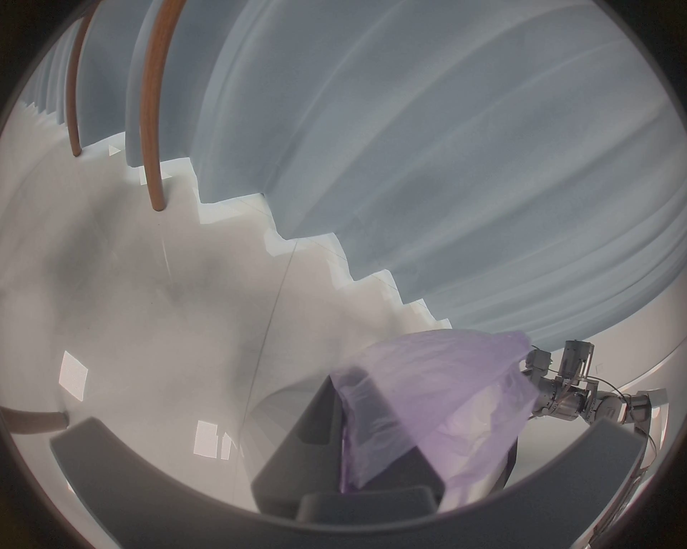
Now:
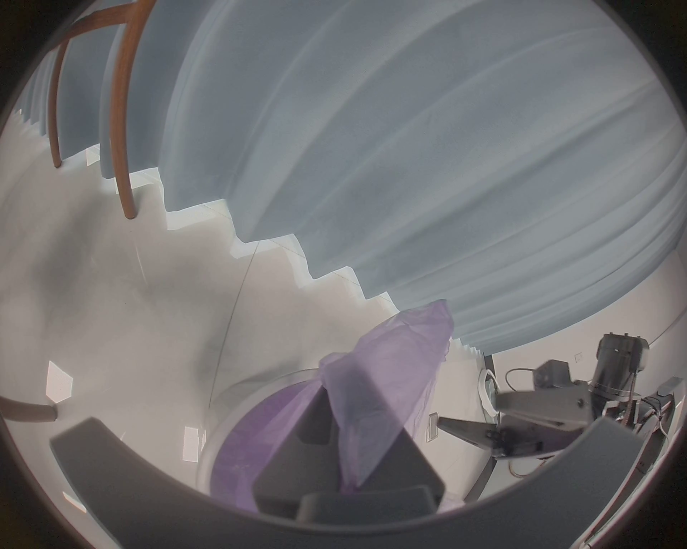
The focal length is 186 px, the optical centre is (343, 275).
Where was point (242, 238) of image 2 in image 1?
[284, 234]
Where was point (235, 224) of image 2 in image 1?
[276, 220]
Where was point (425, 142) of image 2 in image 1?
[485, 144]
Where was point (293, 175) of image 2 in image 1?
[349, 169]
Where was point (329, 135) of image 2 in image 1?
[392, 129]
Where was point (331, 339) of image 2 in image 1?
[368, 344]
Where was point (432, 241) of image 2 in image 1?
[478, 246]
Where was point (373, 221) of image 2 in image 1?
[428, 223]
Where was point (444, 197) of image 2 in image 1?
[504, 202]
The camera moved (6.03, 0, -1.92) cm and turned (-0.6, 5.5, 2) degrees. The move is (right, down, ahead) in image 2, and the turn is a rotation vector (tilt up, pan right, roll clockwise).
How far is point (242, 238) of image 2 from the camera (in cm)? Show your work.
Same point in image 1: (284, 234)
Lens distortion: too large to triangulate
Estimated depth ~ 37.7 cm
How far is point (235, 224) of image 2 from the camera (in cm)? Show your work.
Same point in image 1: (276, 220)
Lens distortion: too large to triangulate
Estimated depth ~ 36.2 cm
